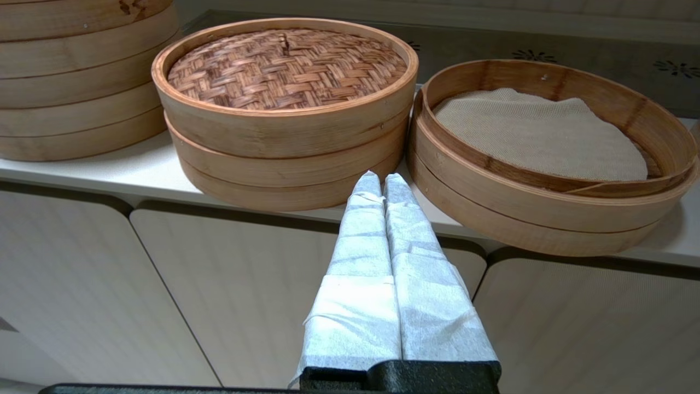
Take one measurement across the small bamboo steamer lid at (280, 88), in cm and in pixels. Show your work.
True span ≈ 21.9 cm
Edge pixels: (157, 88), (414, 88)
Span in the image = 414 − 157 = 257 px
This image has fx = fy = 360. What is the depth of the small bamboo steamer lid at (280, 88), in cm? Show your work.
Distance = focal length × true span ÷ span in the image = 360 × 21.9 ÷ 257 = 30.7 cm
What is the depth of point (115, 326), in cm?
61.1
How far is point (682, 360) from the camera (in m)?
0.403
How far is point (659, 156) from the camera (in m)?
0.342
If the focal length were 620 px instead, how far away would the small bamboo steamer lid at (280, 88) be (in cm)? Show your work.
Distance = focal length × true span ÷ span in the image = 620 × 21.9 ÷ 257 = 52.8 cm
